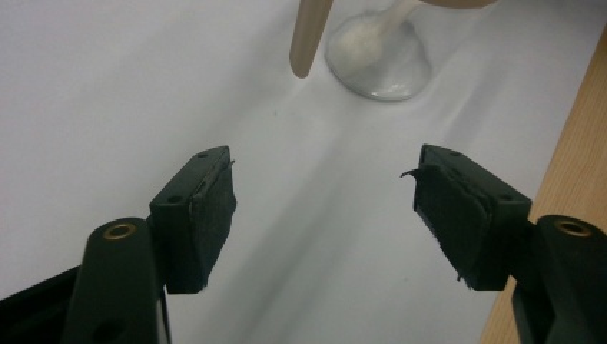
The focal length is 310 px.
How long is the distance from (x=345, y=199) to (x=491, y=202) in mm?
110

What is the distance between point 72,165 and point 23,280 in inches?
2.29

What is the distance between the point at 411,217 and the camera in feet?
0.592

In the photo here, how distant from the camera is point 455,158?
0.092 m

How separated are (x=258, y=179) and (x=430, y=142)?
0.367 feet

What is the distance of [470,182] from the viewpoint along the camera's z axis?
7.9cm

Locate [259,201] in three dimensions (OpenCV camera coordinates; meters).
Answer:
(-0.024, 0.016, 0.172)

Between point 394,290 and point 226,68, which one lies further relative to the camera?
point 226,68

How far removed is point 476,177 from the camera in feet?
0.264

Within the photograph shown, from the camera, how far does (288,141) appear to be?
0.187 metres

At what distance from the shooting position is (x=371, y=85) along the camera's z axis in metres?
0.206

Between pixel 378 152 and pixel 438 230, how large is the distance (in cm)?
10.6

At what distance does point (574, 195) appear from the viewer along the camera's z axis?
0.202 meters

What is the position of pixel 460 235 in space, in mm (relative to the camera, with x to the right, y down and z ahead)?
(41, 17, 81)

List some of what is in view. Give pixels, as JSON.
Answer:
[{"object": "clear glass jar", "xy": [380, 60]}]

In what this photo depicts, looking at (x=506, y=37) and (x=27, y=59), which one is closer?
(x=27, y=59)

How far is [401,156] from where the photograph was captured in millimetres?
194
